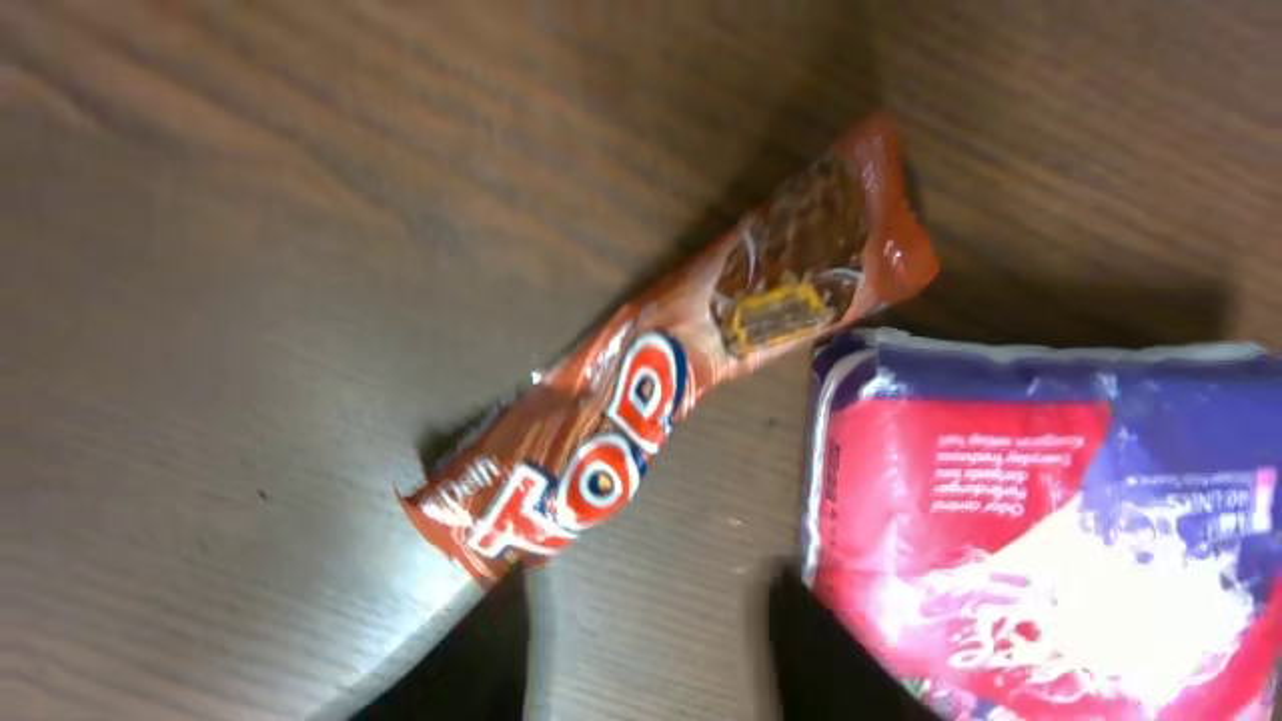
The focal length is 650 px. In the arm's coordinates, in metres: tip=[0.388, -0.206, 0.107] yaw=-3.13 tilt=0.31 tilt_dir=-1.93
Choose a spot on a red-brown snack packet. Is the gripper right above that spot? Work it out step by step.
Red-brown snack packet: at (826, 257)
Going straight down, the gripper lands at: (606, 430)
Error right in the image: about 0.057 m
Error up in the image: about 0.048 m
Image right, in the arm's axes = (cos(yaw), sin(yaw)) = (cos(-3.13), sin(-3.13)) = (-1.000, -0.012)
Image up, in the arm's axes = (-sin(yaw), cos(yaw)) = (0.012, -1.000)
Move = error right * image right + error up * image up = 0.057 * (-1.000, -0.012) + 0.048 * (0.012, -1.000) = (-0.056, -0.049) m
Target = tip + move = (0.388, -0.206) + (-0.056, -0.049) = (0.332, -0.255) m
Distance to move = sqrt((-0.056)^2 + (-0.049)^2) = 0.074 m
Lined up (within 0.02 m)? 0.074 >= 0.02, so no
